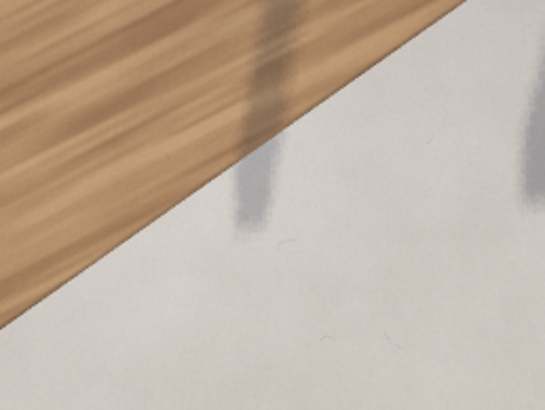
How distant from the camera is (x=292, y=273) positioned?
7.58 inches

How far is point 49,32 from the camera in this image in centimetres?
20.6

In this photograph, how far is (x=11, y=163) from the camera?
0.665 feet

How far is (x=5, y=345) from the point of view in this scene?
0.644 ft

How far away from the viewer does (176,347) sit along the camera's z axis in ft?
0.632

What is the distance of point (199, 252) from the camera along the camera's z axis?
19.5 cm

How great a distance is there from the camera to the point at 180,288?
0.638 ft
